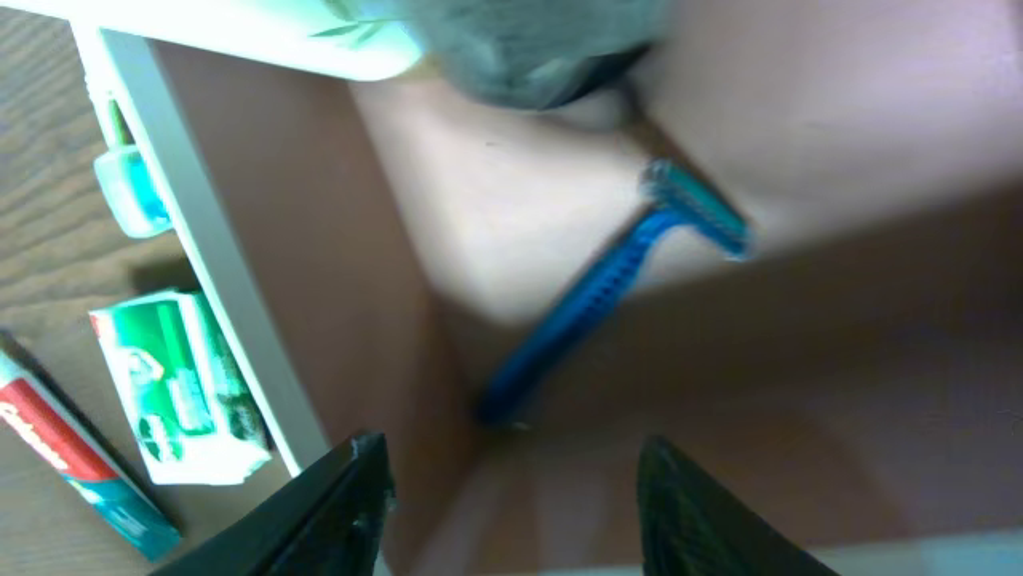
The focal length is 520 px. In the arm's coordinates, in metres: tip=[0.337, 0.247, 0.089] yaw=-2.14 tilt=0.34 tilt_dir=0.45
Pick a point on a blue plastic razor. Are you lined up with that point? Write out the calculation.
Blue plastic razor: at (584, 312)
Going straight down, the gripper lands at: (586, 322)
Gap right in the picture ≈ -0.001 m
Gap up in the picture ≈ 0.004 m
Picture right, in the arm's axes = (cos(yaw), sin(yaw)) = (cos(-2.14), sin(-2.14)) = (-0.539, -0.842)
Picture up, in the arm's axes = (-sin(yaw), cos(yaw)) = (0.842, -0.539)
Move = gap right × picture right + gap up × picture up = -0.001 × (-0.539, -0.842) + 0.004 × (0.842, -0.539) = (0.004, -0.001) m
Goal = tip + move = (0.337, 0.247) + (0.004, -0.001) = (0.341, 0.246) m
Length of the move = √(0.004² + (-0.001)²) = 0.004 m
Lined up (within 0.02 m)? 0.004 < 0.02, so yes
